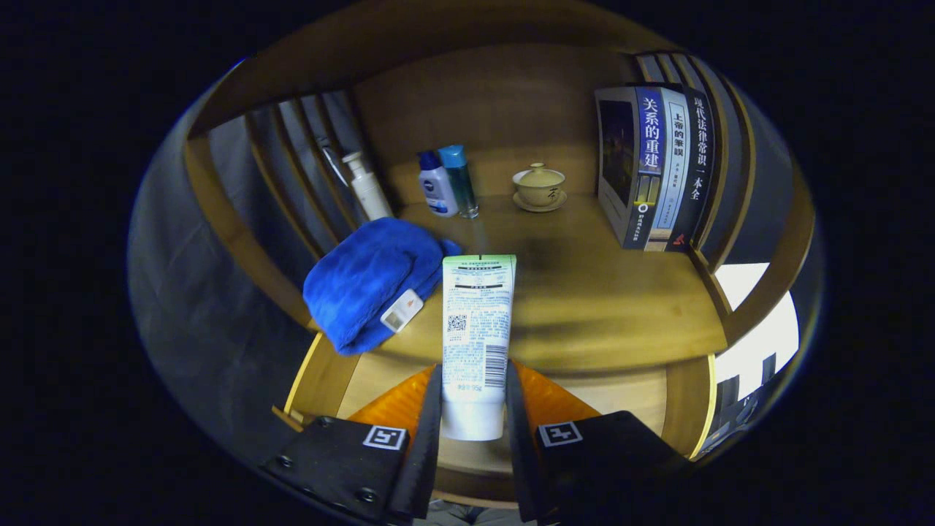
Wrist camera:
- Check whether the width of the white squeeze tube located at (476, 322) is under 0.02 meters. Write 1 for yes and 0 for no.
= 0
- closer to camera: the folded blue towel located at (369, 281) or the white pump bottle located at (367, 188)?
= folded blue towel
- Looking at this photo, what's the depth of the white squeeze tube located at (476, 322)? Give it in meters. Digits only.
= 0.121
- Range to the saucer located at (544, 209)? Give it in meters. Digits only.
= 0.360
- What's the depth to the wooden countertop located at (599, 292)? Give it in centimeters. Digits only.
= 23.9
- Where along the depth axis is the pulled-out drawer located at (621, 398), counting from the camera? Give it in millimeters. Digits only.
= 240
